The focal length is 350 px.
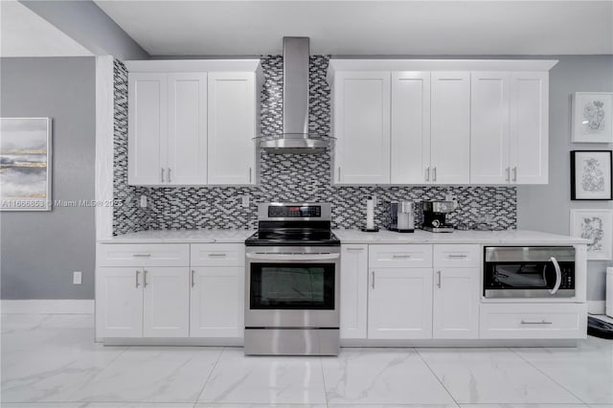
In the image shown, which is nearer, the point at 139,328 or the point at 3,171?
the point at 139,328

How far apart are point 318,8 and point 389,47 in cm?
99

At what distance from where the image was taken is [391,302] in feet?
9.16

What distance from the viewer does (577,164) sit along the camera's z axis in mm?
3564

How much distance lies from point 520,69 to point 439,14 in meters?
0.99

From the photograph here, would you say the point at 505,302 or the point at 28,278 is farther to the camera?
the point at 28,278

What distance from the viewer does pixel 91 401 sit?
81.3 inches

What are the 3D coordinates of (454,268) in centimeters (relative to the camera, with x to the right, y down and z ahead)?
(119, 52, 280)

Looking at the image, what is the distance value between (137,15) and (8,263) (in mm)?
2841

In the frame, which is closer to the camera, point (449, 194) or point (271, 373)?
point (271, 373)

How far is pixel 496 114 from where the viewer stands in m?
3.15

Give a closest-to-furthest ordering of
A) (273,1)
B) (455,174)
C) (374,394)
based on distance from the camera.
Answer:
(374,394), (273,1), (455,174)

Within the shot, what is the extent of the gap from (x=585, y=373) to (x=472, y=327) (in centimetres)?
74

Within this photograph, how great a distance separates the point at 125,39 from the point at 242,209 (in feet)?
6.13

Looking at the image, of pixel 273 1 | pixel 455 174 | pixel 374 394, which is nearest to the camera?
pixel 374 394

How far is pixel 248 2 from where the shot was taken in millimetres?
2631

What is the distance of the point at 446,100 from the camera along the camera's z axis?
3.16 meters

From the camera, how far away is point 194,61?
309cm

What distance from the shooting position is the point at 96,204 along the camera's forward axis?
2.94 metres

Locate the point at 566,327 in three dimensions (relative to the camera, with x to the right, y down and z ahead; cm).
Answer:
(208, 98, 279)

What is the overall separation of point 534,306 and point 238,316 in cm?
237

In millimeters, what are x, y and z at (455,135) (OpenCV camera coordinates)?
(1346, -619, 3160)

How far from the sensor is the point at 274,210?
3.21 metres
